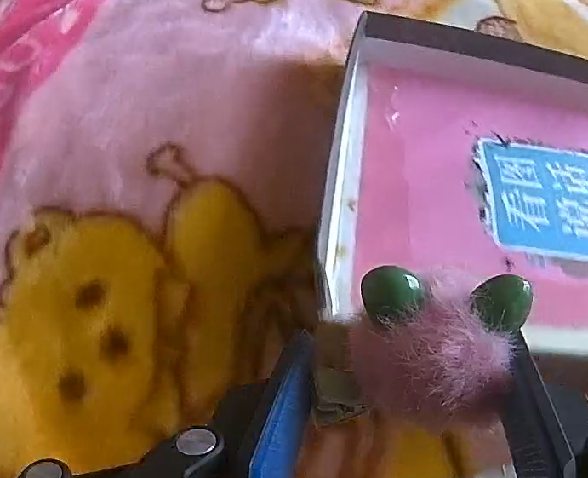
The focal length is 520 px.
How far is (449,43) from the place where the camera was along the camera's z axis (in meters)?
0.316

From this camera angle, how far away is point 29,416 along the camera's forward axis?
0.551 ft

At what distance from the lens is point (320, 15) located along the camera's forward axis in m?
0.366

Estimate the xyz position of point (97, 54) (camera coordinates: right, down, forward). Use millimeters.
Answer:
(-135, -118, 318)

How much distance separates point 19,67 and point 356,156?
9.10 inches

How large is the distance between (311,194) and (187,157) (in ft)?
0.216

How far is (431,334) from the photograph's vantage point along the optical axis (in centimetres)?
11.0

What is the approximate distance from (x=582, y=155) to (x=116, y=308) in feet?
0.899

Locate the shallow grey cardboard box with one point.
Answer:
(573, 340)

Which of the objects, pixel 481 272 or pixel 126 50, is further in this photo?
pixel 126 50

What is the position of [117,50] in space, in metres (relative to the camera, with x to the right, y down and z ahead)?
(-0.122, -0.121, 0.321)

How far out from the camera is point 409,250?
0.770 ft

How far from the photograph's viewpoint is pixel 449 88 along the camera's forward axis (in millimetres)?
322

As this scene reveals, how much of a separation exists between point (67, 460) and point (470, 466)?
0.146 metres

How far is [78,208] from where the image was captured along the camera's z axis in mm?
240

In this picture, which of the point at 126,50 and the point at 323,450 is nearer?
the point at 323,450

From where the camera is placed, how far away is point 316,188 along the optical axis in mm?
257

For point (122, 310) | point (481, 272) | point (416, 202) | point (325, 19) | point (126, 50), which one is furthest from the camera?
point (325, 19)
